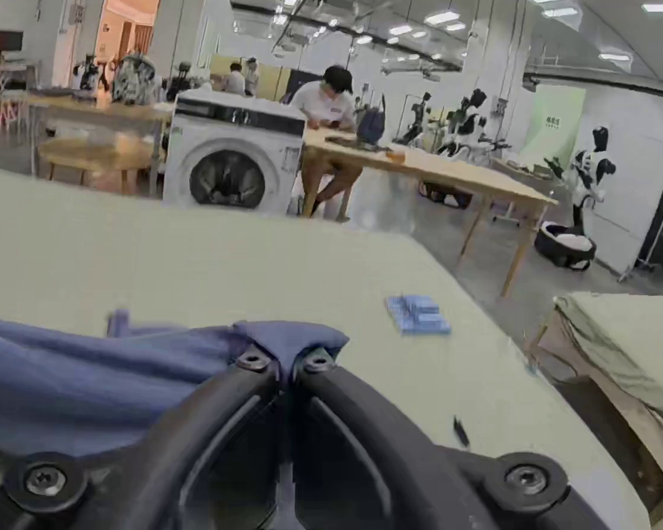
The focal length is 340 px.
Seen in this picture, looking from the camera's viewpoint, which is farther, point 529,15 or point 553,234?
point 529,15

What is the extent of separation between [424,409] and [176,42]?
259.50 inches

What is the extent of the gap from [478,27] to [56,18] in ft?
26.476

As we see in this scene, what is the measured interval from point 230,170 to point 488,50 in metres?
6.434

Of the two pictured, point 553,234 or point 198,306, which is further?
point 553,234

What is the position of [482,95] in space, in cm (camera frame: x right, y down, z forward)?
(204.4, -206.8, 378.8)

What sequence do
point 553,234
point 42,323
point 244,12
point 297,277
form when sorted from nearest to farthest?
point 42,323 < point 297,277 < point 553,234 < point 244,12

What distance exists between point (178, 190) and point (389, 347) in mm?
1228

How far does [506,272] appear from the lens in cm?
284.1

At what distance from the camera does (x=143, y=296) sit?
557 mm

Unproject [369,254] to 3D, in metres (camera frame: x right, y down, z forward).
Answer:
(0.112, -0.029, 0.993)

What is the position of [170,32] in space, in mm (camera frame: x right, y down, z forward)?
(-2845, -4089, 4583)

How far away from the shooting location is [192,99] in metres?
1.235

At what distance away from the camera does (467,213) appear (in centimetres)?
433.3

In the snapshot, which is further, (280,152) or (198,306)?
(280,152)

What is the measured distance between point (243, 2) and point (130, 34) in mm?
3278

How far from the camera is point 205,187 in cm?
147.9

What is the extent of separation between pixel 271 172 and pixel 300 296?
931 mm

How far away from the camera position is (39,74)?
3.613m

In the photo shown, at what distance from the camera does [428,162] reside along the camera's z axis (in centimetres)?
193.5

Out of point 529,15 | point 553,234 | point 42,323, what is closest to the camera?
point 42,323

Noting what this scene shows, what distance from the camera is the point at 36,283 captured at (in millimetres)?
463

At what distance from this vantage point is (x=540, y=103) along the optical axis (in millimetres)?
4341
